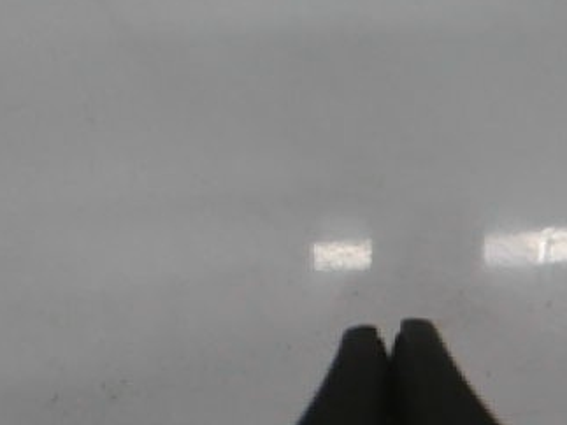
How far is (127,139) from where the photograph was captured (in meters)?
0.201

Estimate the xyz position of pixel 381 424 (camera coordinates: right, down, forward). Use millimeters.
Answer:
(10, 21, 89)

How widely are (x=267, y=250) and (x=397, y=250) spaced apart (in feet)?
0.097

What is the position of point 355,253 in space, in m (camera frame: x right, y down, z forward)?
(0.016, 0.009, 0.197)

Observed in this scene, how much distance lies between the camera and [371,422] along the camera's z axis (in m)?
0.089

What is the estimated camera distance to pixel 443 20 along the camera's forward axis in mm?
194

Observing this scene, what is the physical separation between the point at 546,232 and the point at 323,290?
0.173 ft

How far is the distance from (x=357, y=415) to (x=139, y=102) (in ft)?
0.416

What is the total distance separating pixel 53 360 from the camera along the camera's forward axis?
204 mm

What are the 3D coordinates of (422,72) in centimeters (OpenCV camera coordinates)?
(3.2, -3.2, 19.4)

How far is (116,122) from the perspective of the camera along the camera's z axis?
0.661 feet

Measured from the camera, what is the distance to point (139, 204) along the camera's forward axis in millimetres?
201

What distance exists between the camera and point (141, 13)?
0.201 m

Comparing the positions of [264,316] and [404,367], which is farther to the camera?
[264,316]

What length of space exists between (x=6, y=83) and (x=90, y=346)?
0.062m

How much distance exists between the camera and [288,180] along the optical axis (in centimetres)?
19.8

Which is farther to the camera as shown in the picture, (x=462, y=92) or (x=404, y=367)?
(x=462, y=92)

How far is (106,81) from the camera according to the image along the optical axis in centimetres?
20.2

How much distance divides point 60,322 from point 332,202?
0.217 feet

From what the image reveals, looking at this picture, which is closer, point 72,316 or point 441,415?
point 441,415

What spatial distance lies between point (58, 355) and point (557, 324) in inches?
4.42
